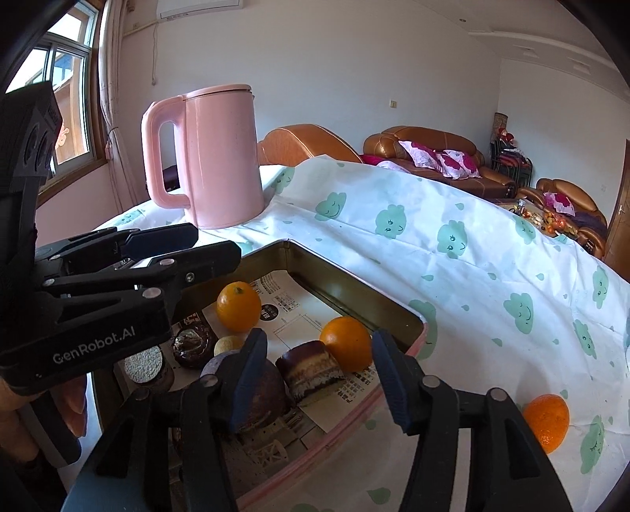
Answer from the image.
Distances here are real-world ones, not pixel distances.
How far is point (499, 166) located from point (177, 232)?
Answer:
14.0 feet
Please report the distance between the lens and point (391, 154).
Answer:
7.0 feet
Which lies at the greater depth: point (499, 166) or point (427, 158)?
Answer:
point (499, 166)
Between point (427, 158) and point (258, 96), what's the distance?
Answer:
5.6 feet
